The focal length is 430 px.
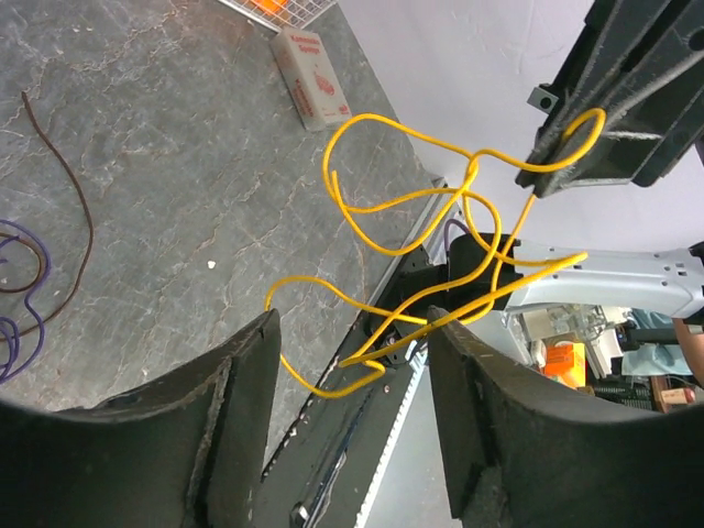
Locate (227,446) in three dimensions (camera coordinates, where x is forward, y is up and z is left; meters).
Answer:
(0.089, -0.037, 0.027)

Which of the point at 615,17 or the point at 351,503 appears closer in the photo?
the point at 615,17

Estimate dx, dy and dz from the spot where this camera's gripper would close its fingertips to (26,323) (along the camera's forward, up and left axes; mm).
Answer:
(93, -14, 186)

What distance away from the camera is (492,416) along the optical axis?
7.9 cm

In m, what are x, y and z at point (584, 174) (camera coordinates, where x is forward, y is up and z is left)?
(0.187, 0.040, -0.098)

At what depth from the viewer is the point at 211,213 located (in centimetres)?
36.3

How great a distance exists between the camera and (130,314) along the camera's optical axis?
0.289m

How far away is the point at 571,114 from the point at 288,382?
30.7 cm

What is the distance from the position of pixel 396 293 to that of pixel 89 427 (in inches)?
19.73

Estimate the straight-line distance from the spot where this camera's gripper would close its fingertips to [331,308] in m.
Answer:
0.306

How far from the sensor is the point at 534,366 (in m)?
0.893

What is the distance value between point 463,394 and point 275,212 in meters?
0.351

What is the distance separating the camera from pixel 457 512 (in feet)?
0.353

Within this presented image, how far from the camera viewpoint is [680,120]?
7.48 inches

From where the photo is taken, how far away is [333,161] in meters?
0.525

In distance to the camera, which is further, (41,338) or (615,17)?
(41,338)

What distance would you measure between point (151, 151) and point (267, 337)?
26.8 cm

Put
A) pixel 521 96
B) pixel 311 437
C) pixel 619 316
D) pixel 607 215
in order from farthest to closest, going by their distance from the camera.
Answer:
1. pixel 619 316
2. pixel 607 215
3. pixel 521 96
4. pixel 311 437

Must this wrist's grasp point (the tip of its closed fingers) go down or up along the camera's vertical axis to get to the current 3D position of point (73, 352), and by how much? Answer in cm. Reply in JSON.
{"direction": "down", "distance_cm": 3.3}

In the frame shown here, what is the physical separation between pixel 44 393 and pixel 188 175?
0.188 metres

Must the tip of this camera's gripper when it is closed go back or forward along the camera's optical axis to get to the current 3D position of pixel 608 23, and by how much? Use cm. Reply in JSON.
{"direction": "forward", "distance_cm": 2.2}

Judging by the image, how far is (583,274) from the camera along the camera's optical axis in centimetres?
44.6

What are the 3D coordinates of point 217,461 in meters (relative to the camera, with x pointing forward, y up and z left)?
(0.082, -0.038, 0.027)

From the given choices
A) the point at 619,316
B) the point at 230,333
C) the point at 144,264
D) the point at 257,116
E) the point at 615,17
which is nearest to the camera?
the point at 615,17

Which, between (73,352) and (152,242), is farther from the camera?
(152,242)

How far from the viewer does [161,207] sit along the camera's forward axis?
32.7cm

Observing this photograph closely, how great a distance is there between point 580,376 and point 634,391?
250.7cm
